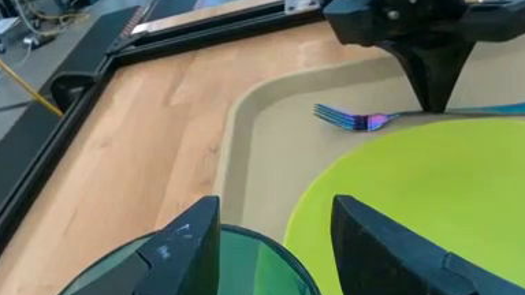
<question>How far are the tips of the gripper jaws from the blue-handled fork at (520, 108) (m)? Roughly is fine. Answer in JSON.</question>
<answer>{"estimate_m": 0.35}</answer>
